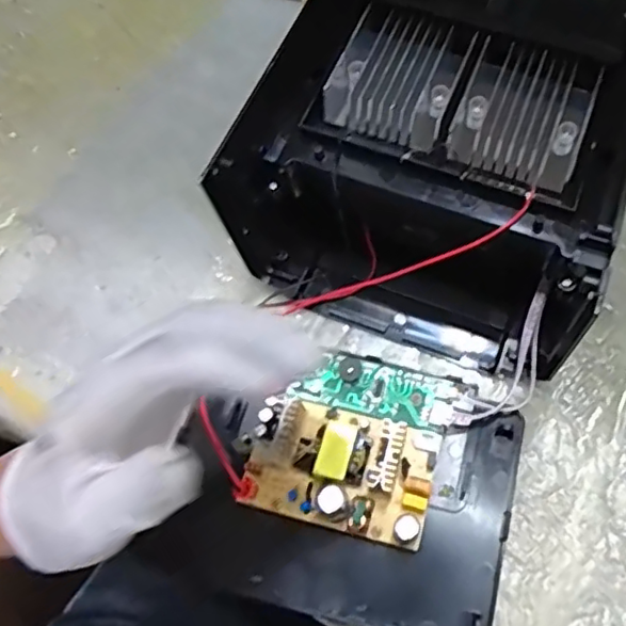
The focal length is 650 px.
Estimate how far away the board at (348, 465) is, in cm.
34.7
